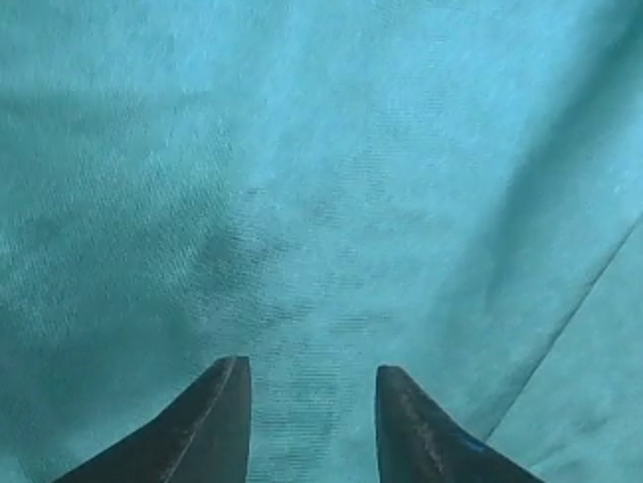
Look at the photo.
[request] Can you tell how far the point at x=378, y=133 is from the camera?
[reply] About 0.19 meters.
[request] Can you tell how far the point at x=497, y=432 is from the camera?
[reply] About 0.23 meters.
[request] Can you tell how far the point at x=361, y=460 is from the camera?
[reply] About 0.21 meters.
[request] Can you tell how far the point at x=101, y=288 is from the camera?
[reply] About 0.17 meters.
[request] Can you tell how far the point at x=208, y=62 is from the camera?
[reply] About 0.17 meters.
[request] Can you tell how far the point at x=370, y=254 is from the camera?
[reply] About 0.20 meters.
